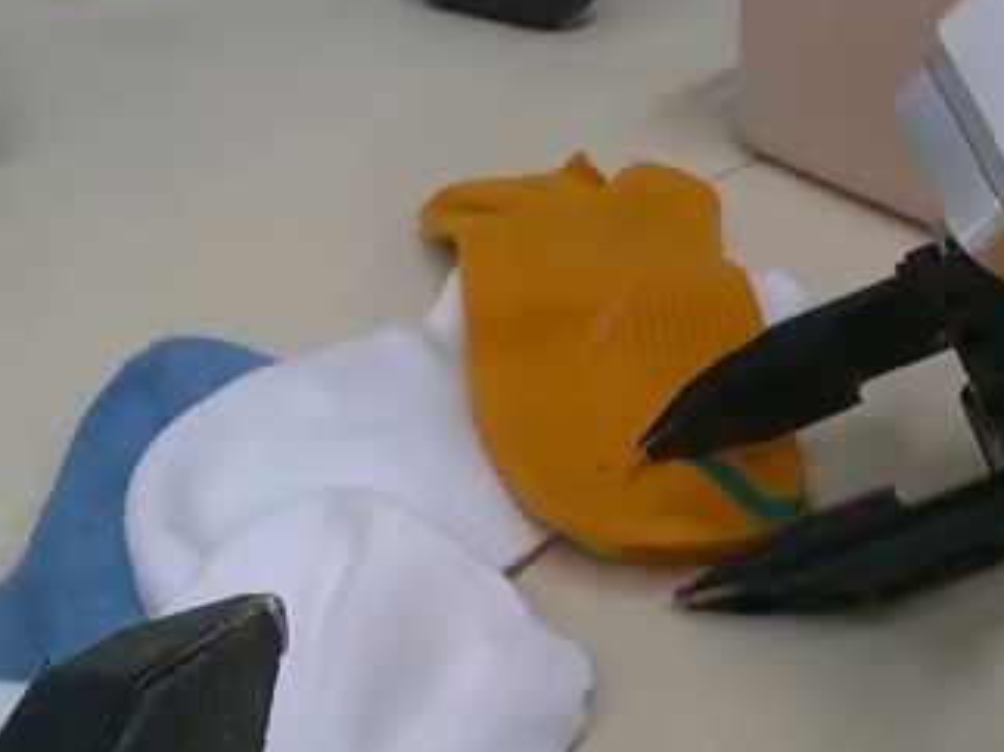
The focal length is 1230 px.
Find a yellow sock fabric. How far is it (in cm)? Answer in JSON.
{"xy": [607, 296], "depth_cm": 33.5}
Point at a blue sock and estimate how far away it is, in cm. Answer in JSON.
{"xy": [69, 595], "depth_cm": 24.9}
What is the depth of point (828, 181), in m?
0.437
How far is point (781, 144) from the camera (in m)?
0.439
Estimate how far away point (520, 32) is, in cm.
56.1
